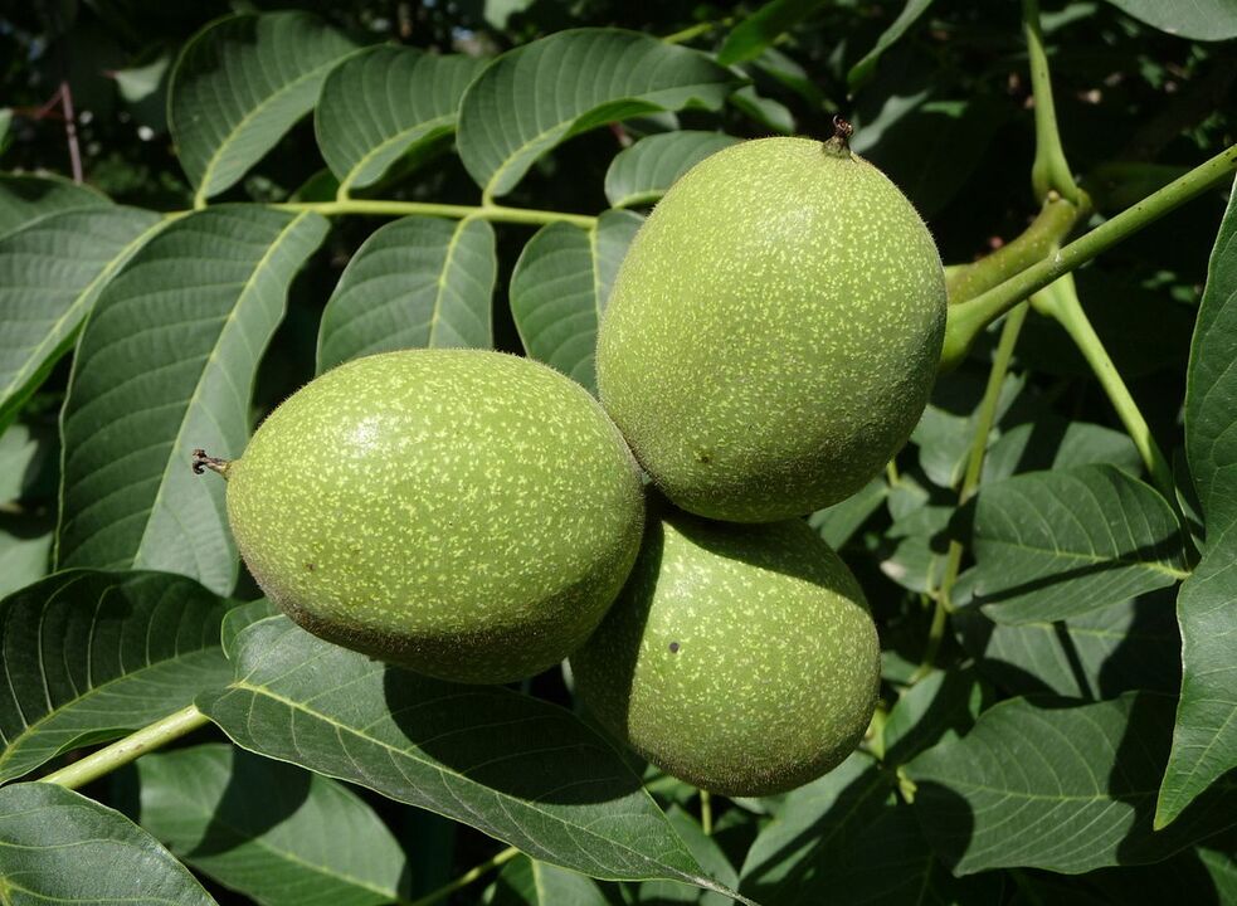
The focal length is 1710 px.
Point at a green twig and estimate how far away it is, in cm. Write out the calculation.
Location: (974, 473)
Opposite edges: (924, 672), (1017, 307)
Span in pixels = sqrt((1017 - 924)**2 + (672 - 307)**2) = 377 px
Real span ~ 6.1 cm
Distance from the camera = focal length * real span / span in pixels = 1710 * 6.1 / 377 = 27.7 cm
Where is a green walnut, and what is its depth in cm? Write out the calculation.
Location: (442, 512)
Opposite edges: (200, 463), (638, 531)
Span in pixels = sqrt((638 - 200)**2 + (531 - 463)**2) = 443 px
Real span ~ 5.3 cm
Distance from the camera = focal length * real span / span in pixels = 1710 * 5.3 / 443 = 20.5 cm
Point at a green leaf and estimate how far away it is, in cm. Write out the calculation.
Location: (174, 390)
Opposite edges: (110, 568), (238, 205)
Span in pixels = sqrt((238 - 110)**2 + (568 - 205)**2) = 385 px
Real span ~ 5.8 cm
Distance from the camera = focal length * real span / span in pixels = 1710 * 5.8 / 385 = 25.8 cm
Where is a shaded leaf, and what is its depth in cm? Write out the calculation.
Location: (451, 751)
Opposite edges: (239, 668), (715, 883)
Span in pixels = sqrt((715 - 239)**2 + (883 - 668)**2) = 522 px
Real span ~ 6.7 cm
Distance from the camera = focal length * real span / span in pixels = 1710 * 6.7 / 522 = 21.9 cm
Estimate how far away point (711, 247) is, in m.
0.210
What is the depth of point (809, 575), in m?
0.226
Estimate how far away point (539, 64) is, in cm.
27.7
